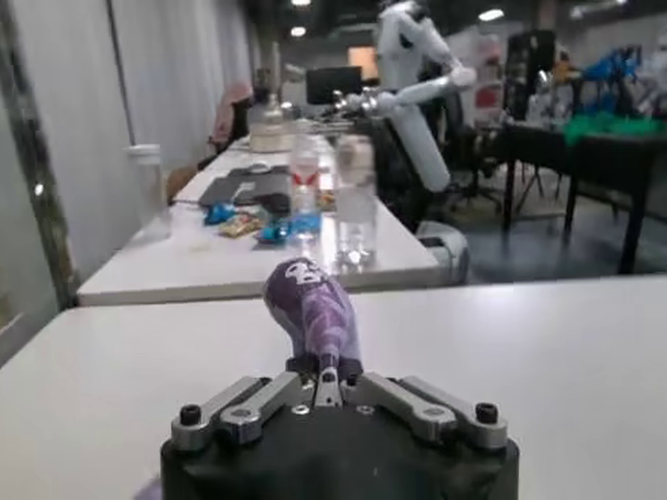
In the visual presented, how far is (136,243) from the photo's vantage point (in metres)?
0.917

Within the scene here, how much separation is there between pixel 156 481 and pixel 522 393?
0.329 metres

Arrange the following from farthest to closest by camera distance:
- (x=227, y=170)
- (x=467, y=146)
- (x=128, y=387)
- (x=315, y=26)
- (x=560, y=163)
(x=315, y=26)
(x=467, y=146)
(x=560, y=163)
(x=227, y=170)
(x=128, y=387)

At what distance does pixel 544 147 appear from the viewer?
103.74 inches

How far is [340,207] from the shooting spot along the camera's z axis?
0.720 meters

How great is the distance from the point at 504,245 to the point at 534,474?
2.909 metres

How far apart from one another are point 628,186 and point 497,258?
2.885 ft

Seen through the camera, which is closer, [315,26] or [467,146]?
[467,146]

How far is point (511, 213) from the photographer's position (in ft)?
11.624

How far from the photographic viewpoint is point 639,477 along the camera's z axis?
13.25 inches

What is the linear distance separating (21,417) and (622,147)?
2.383m

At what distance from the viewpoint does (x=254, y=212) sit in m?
1.109

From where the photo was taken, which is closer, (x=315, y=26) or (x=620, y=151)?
(x=620, y=151)

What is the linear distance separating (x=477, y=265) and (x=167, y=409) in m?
2.587

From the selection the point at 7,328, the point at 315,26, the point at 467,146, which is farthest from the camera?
the point at 315,26

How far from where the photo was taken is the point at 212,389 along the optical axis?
0.442 metres

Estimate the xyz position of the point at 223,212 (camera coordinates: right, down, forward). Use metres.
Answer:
(-0.259, -0.087, 1.032)

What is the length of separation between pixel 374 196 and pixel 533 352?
1.139ft

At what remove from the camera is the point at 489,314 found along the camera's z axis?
1.848ft

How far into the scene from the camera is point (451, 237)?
2.468 metres

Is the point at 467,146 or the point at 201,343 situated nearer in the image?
the point at 201,343

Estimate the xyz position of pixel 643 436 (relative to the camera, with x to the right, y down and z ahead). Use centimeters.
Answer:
(24.8, 15.0, 37.3)

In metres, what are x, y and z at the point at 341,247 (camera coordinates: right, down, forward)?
(0.012, -0.003, 0.751)
